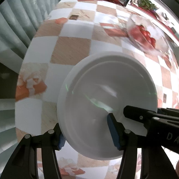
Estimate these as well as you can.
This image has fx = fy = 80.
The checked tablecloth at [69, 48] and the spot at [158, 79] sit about 0.22 metres from each other.
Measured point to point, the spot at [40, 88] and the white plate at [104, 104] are 0.11 metres apart.
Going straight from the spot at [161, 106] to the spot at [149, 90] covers 0.11 metres.
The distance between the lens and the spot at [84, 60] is 0.09 metres.
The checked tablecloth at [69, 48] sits 0.14 metres from the camera.
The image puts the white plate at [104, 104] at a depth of 0.12 metres.
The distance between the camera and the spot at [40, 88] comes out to 0.12 metres.
